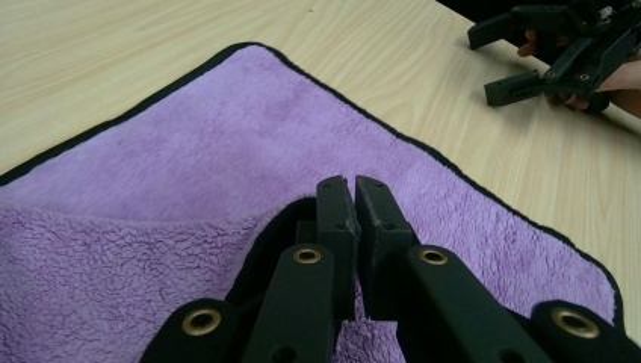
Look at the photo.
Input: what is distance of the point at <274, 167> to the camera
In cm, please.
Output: 19.0 centimetres
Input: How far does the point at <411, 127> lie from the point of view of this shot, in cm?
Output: 24.9 centimetres
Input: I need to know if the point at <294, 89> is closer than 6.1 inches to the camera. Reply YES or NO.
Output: NO
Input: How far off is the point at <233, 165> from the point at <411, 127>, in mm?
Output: 138 millimetres
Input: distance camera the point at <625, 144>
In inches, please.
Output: 12.5 inches
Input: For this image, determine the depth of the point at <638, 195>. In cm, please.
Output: 27.4 centimetres
